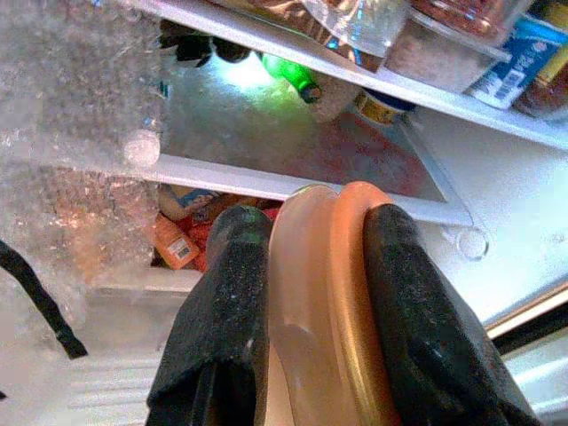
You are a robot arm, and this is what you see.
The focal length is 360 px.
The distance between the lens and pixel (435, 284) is 6.2 centimetres.
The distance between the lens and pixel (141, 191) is 29.8 centimetres.
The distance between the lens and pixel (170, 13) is 21.3 centimetres.
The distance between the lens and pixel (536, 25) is 31.6 centimetres.
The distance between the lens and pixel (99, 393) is 64.8 centimetres.
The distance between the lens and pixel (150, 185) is 29.8 centimetres.
